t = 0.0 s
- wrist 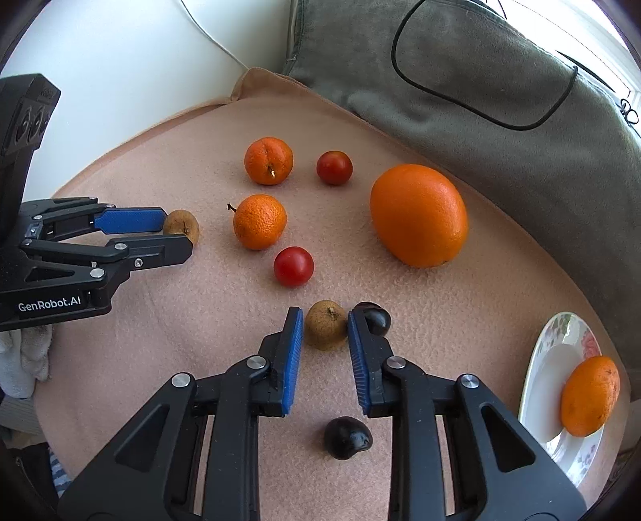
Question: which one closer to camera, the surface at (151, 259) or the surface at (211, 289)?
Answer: the surface at (151, 259)

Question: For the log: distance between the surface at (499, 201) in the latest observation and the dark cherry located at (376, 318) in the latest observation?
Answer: approx. 7 inches

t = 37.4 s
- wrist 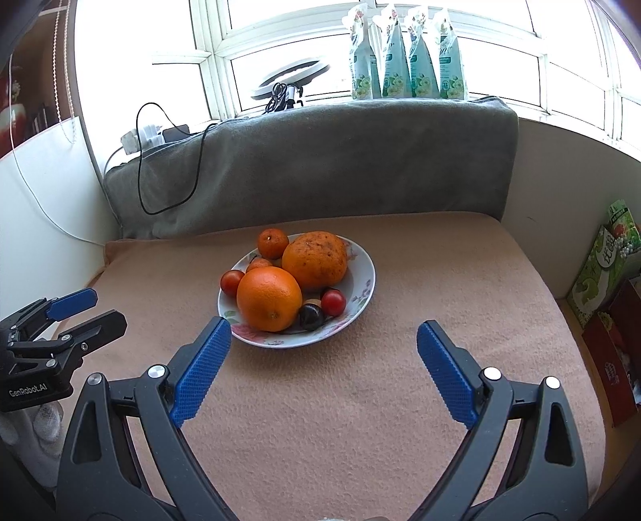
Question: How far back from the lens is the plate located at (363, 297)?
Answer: approx. 9 inches

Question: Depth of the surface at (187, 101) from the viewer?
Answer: approx. 31 inches

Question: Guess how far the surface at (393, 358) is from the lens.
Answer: approx. 8 inches

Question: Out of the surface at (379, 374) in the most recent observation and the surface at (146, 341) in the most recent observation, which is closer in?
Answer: the surface at (379, 374) in the most recent observation

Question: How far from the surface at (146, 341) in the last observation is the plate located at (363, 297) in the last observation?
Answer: approx. 11 inches

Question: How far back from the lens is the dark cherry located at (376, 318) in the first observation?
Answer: approx. 5 inches

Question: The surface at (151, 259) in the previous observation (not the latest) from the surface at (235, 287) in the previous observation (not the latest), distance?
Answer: approx. 2 inches

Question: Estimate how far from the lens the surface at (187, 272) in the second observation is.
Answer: approx. 14 inches

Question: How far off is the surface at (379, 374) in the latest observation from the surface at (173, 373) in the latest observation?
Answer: approx. 7 inches

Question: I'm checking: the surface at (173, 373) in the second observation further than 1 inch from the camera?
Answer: yes

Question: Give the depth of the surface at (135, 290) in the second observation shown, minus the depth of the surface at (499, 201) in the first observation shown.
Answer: 6 inches

